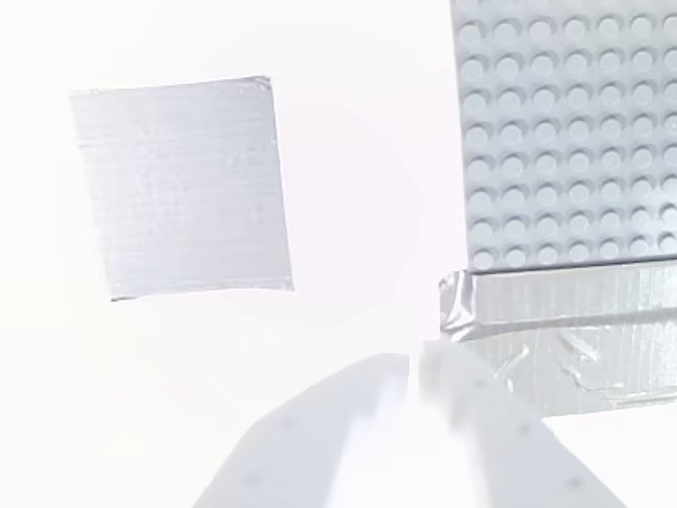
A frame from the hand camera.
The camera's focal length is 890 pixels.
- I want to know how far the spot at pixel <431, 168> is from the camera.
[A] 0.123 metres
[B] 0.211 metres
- B
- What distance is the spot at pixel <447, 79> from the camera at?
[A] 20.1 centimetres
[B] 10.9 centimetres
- A
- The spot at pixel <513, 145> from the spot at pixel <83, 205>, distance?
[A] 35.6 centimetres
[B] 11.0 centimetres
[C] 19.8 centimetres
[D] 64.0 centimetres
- B
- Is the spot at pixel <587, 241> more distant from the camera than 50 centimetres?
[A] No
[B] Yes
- A
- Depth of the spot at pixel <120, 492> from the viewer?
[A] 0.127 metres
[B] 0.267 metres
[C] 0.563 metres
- B
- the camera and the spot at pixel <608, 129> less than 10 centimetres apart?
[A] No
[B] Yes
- A
